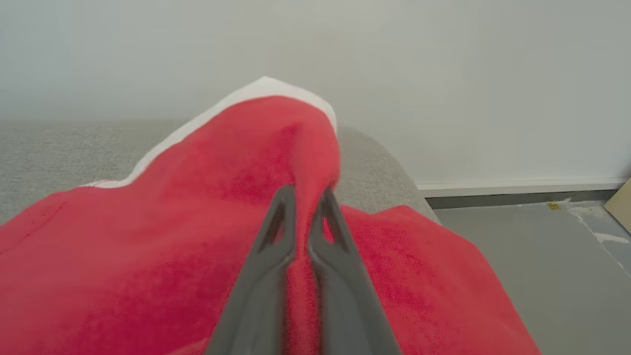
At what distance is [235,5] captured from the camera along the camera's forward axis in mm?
415

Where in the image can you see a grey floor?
(552, 279)

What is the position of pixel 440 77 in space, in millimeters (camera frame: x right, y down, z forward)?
(189, -152, 563)

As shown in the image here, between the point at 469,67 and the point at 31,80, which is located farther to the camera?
the point at 469,67

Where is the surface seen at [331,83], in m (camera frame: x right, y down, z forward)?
(0.023, -0.135, 0.534)

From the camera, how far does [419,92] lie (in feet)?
1.899

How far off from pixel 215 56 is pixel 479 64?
15.19 inches

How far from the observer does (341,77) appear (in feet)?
1.735

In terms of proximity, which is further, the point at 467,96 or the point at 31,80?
the point at 467,96

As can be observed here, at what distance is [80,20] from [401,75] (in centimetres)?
41.3

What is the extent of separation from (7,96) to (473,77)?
63.1cm

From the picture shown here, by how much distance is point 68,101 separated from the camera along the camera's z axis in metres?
0.450

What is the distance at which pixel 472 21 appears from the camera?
49.9 centimetres

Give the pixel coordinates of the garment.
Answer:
(148, 279)

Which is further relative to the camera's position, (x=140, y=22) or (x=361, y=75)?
(x=361, y=75)

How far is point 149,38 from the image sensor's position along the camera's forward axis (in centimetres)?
42.0

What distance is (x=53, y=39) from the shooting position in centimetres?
39.5

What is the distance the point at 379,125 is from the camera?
1.999ft

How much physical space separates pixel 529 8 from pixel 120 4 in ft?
1.701
